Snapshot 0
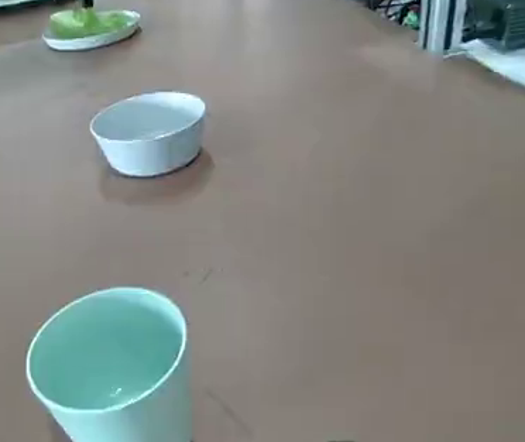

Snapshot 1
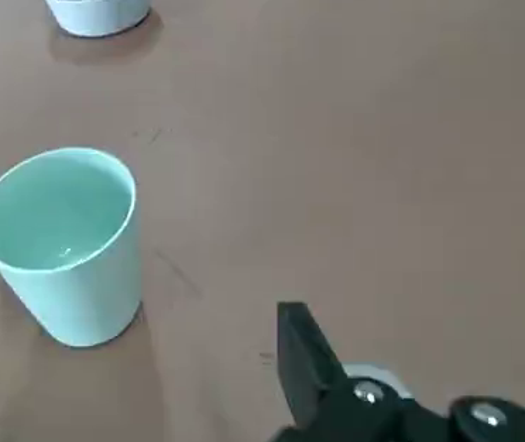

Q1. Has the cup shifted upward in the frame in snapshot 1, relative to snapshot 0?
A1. Yes

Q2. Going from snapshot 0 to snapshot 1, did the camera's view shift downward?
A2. Yes

